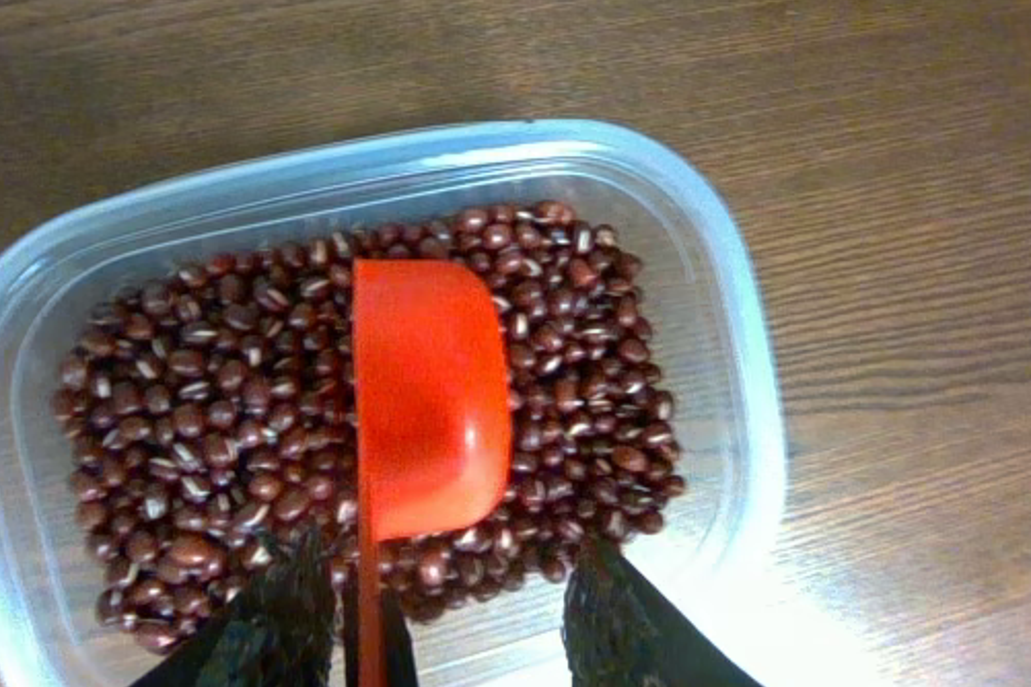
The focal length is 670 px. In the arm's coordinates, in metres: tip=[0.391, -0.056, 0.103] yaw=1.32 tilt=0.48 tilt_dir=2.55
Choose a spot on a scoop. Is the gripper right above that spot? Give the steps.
Scoop: at (431, 356)
Spot straight below the gripper: (421, 491)
Error right in the image ≈ 0.002 m
Error up in the image ≈ 0.029 m
Image right, in the arm's axes = (cos(yaw), sin(yaw)) = (cos(1.32), sin(1.32)) = (0.248, 0.969)
Image up, in the arm's axes = (-sin(yaw), cos(yaw)) = (-0.969, 0.248)
Move = error right · image right + error up · image up = 0.002 · (0.248, 0.969) + 0.029 · (-0.969, 0.248) = (-0.028, 0.009) m
New position = tip + move = (0.391, -0.056) + (-0.028, 0.009) = (0.363, -0.047) m
Length of the move = √((-0.028)² + 0.009²) = 0.029 m
Lined up (within 0.02 m)? 0.029 ≥ 0.02, so no
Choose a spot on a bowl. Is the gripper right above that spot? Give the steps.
Bowl: at (404, 177)
Spot straight below the gripper: (421, 491)
Error right in the image ≈ -0.005 m
Error up in the image ≈ 0.066 m
Image right, in the arm's axes = (cos(yaw), sin(yaw)) = (cos(1.32), sin(1.32)) = (0.248, 0.969)
Image up, in the arm's axes = (-sin(yaw), cos(yaw)) = (-0.969, 0.248)
Move = error right · image right + error up · image up = -0.005 · (0.248, 0.969) + 0.066 · (-0.969, 0.248) = (-0.065, 0.012) m
New position = tip + move = (0.391, -0.056) + (-0.065, 0.012) = (0.326, -0.044) m
Length of the move = √((-0.065)² + 0.012²) = 0.066 m
Lined up (within 0.02 m)? 0.066 ≥ 0.02, so no
